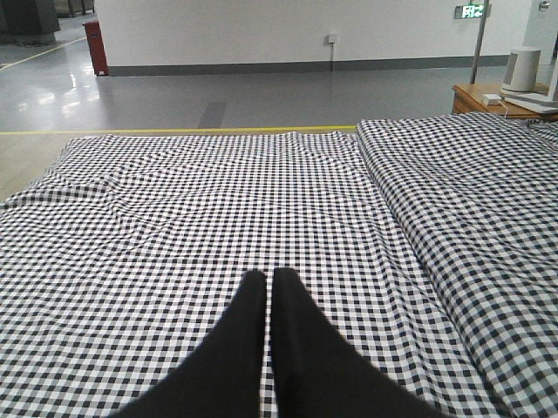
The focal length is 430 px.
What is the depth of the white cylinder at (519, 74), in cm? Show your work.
Real size ~ 18.2 cm
Edge pixels: (517, 91), (525, 46)
Apparent size = sqrt((525 - 517)**2 + (91 - 46)**2) = 46 px
Depth = focal length * real size / apparent size = 430 * 18.2 / 46 = 170.1 cm
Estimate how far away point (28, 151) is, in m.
2.888
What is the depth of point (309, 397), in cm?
6.2
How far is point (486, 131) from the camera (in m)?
1.235
